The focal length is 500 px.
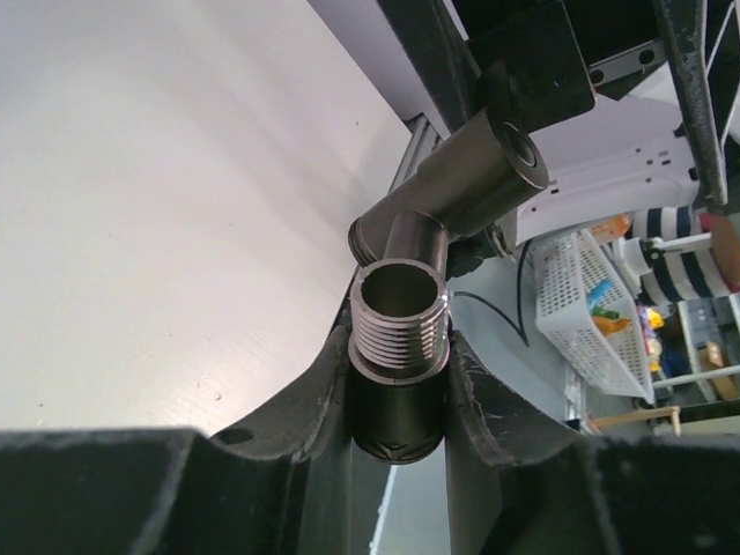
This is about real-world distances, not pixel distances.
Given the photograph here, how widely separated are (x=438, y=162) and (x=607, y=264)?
38.67 inches

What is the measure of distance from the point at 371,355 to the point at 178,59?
46.5 centimetres

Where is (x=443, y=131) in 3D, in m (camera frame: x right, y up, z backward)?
(0.124, 0.244, -0.823)

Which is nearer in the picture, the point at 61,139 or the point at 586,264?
the point at 61,139

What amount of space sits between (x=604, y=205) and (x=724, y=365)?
4.150 metres

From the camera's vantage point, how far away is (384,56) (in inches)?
28.96

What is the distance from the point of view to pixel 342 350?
0.122m

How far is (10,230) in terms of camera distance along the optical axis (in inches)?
12.95

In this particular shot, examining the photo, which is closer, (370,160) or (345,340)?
(345,340)

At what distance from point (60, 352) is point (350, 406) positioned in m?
0.287

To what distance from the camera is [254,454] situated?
64 mm

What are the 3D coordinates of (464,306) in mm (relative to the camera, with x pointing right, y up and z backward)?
(138, -43, -714)

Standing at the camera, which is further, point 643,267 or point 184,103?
point 643,267

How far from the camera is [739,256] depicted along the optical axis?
4.007 ft

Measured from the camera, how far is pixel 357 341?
0.108 meters

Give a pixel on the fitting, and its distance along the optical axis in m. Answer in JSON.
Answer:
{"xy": [401, 330], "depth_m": 0.098}

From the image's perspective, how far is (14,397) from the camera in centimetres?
30.2

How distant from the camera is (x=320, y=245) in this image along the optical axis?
1.759ft
